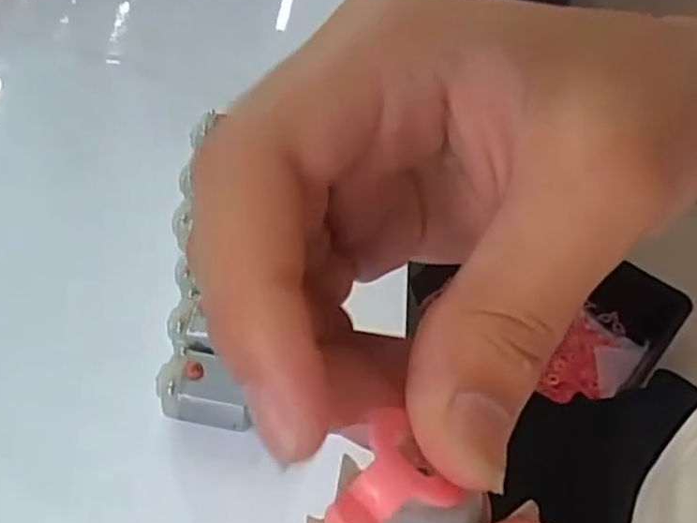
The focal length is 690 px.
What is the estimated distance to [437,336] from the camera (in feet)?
0.363

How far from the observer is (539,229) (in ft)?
0.368

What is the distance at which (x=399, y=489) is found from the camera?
0.328 ft

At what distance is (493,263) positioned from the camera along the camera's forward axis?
0.113 metres

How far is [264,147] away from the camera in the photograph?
0.325 feet

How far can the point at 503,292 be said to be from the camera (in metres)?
0.111

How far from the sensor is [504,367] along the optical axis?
109 millimetres

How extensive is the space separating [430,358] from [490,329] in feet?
0.034

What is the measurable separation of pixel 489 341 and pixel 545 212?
0.023 metres

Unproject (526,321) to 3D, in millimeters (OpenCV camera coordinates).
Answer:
(28, 9, 110)

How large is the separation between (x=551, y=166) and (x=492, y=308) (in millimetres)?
25

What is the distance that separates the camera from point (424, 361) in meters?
0.110

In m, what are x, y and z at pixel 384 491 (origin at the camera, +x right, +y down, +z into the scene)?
(0.005, 0.033, 0.100)

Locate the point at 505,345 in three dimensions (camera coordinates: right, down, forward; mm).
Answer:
(24, 13, 109)

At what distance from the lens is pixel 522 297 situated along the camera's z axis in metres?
0.110
